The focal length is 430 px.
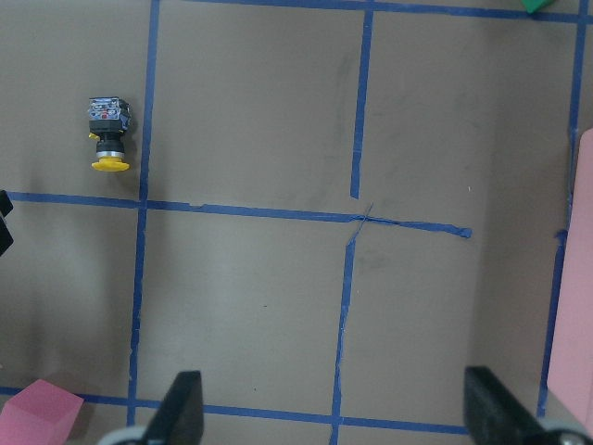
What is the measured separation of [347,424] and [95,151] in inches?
17.02

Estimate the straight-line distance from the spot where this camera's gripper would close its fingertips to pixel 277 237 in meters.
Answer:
0.339

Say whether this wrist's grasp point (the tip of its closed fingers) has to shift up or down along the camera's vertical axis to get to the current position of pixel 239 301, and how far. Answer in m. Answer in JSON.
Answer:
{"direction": "down", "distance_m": 0.033}

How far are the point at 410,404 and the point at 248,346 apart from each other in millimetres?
201

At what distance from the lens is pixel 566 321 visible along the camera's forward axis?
1.519ft

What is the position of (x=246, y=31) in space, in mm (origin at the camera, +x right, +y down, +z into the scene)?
(-57, -215, 482)

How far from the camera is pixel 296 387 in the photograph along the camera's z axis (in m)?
0.504

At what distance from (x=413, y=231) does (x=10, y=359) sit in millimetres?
502

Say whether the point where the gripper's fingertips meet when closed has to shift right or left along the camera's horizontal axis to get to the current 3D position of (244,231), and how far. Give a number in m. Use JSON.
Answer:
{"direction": "left", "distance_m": 0.074}

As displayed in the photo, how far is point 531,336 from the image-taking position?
49.1 centimetres

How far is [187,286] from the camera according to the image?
1.646 ft

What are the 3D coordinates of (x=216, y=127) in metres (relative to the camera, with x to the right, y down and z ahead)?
(-0.092, -0.110, 0.490)

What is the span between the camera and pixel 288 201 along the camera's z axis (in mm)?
492

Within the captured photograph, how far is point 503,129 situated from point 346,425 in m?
0.383

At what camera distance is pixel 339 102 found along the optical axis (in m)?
0.483

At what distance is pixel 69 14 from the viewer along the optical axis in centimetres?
48.8

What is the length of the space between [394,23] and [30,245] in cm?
49.0

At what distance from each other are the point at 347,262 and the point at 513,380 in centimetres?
23.5

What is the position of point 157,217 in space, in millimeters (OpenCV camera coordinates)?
(-162, -8, 498)

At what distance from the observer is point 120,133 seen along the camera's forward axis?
0.476 metres

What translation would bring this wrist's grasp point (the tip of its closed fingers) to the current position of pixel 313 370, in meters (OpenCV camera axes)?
(0.006, 0.113, 0.342)

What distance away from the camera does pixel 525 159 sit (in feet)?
1.573

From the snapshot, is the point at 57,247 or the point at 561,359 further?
the point at 57,247
